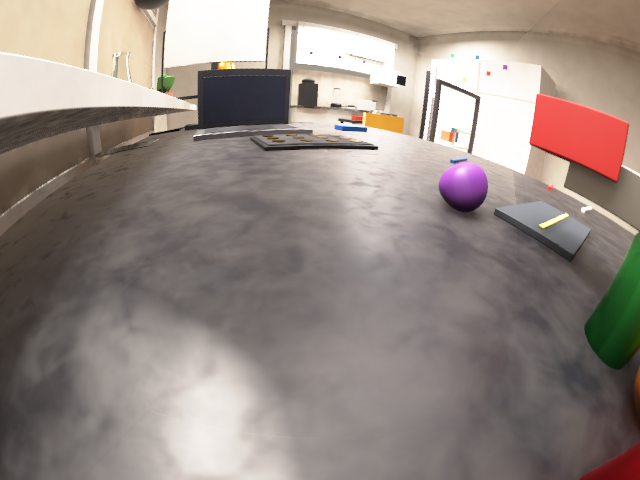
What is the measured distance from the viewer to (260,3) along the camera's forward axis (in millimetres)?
1015

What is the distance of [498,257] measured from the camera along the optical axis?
206 mm

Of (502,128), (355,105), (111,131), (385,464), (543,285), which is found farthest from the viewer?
(355,105)

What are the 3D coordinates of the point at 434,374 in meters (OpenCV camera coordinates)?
(0.058, 0.068, 0.105)

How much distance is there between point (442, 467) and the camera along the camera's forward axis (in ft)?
0.204

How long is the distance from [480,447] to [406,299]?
0.338 feet

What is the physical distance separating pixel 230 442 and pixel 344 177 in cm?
38.2

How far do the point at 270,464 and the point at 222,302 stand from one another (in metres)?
0.098

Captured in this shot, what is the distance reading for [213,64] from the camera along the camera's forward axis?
1125 mm

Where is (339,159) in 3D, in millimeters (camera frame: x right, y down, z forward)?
(43, -176, 530)

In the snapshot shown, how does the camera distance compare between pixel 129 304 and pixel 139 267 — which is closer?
pixel 129 304

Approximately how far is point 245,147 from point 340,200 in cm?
45.6

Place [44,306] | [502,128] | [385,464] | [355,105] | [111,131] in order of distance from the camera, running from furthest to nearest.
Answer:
[355,105] → [502,128] → [111,131] → [44,306] → [385,464]

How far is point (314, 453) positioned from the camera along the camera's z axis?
72mm

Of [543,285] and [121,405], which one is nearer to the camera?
[121,405]

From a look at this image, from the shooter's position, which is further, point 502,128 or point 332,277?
point 502,128

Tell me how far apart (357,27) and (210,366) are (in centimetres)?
503.4

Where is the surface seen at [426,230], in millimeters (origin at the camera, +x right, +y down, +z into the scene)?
(111, -10, 246)

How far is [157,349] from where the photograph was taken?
10.5 cm

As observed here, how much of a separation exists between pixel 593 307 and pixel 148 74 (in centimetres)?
296.9

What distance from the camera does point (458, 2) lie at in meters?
1.887

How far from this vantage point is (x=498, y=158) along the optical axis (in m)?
2.483

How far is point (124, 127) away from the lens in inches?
48.93
